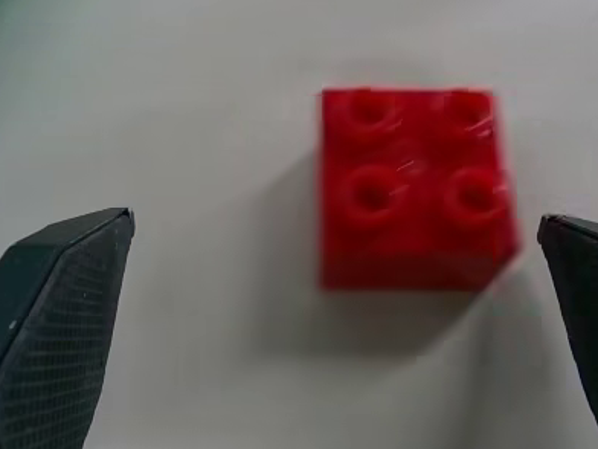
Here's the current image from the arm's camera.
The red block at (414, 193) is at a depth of 10 cm.
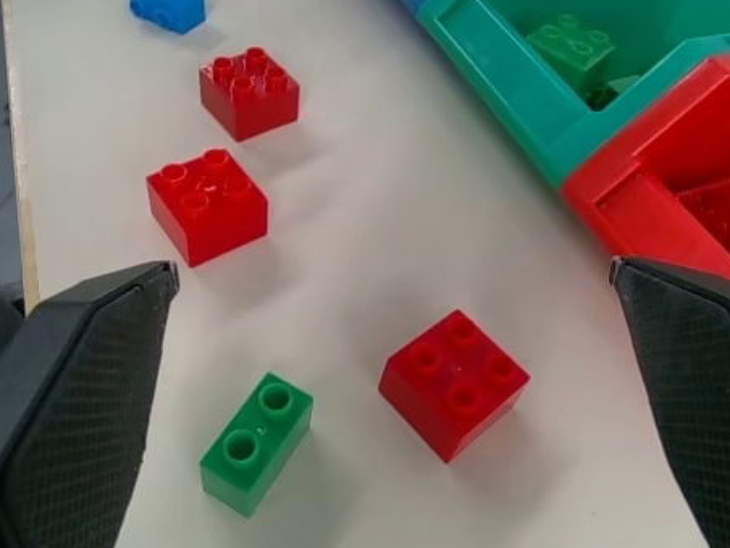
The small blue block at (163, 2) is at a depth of 31 cm.
